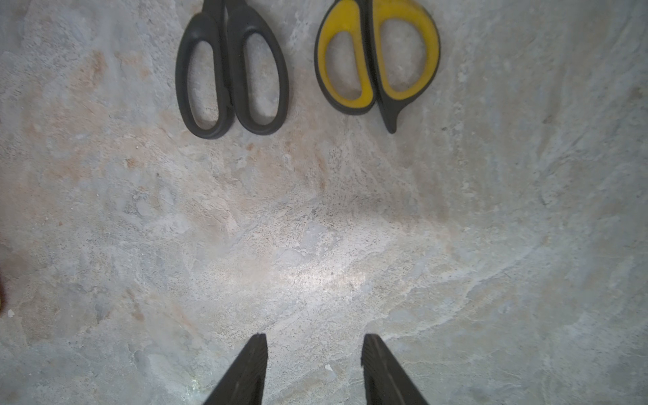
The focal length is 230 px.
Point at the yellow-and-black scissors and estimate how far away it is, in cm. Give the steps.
Pixel: (358, 17)
Endpoints: (319, 30), (432, 79)
Apparent size = √((432 − 319)² + (79 − 30)²) = 123 px
True size ≈ 6.8 cm
Depth = focal length × true size ÷ apparent size = 230 × 6.8 ÷ 123 = 12.7 cm
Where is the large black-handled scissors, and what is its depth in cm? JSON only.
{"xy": [208, 28], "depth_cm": 13.5}
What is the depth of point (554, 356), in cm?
16.2
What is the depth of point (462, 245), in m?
0.153
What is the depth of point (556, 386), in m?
0.167
